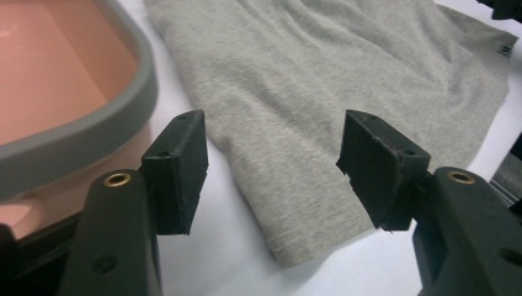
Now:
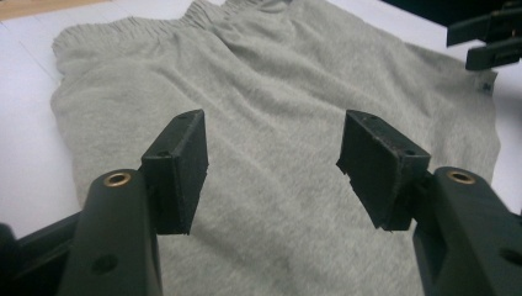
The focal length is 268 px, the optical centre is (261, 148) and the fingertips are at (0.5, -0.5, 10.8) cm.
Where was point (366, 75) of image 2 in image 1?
[398, 22]
